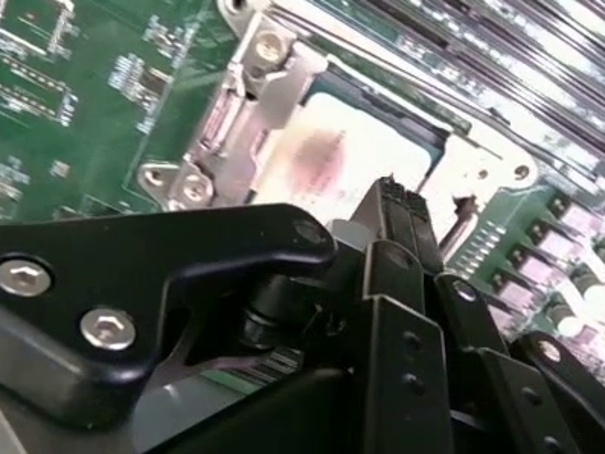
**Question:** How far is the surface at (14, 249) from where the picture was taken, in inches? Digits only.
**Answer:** 3.1

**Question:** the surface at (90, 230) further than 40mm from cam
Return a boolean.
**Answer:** true

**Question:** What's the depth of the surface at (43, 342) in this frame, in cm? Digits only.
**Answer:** 6.9

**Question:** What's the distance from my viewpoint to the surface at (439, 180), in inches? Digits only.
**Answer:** 6.8

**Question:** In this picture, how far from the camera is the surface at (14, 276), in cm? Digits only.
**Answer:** 7.5

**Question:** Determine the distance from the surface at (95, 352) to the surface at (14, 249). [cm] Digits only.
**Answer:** 2.0

